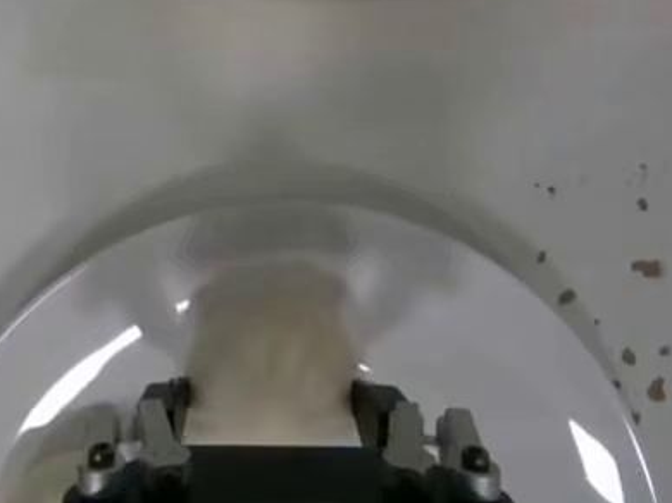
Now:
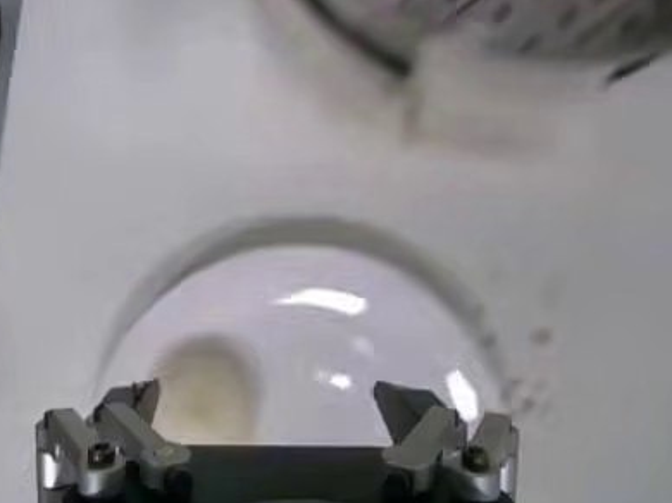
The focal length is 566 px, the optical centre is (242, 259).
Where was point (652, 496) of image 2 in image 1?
out of view
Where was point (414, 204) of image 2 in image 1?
[384, 103]
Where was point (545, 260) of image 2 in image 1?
[621, 146]
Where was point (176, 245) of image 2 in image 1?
[1, 268]
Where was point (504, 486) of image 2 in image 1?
on the gripper
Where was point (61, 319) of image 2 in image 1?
out of view
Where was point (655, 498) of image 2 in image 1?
out of view
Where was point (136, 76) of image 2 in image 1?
out of view
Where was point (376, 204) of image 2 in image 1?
[321, 118]
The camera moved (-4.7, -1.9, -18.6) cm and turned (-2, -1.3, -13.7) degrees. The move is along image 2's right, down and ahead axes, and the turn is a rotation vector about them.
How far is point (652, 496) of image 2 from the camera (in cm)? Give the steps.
In image 1: out of view, so can't triangulate
Estimated depth ≈ 44.5 cm
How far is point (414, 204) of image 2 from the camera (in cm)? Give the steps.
In image 1: (384, 103)
Lens distortion: small
With the camera's turn undone = (384, 103) rotated by (2, 1.3, 13.7) degrees = (435, 121)
Disparity in y = 121 - 204 = -83 px
Pixels from centre = 121 - 259 = -138 px
Depth = (focal length × move down - pixels from centre × move ahead) / disparity = (566 × (-1.9) - (-138) × (-18.6)) / (-83) = (-1075.4 - 2566.8) / (-83) = -3642.2 / (-83) = 43.9 cm
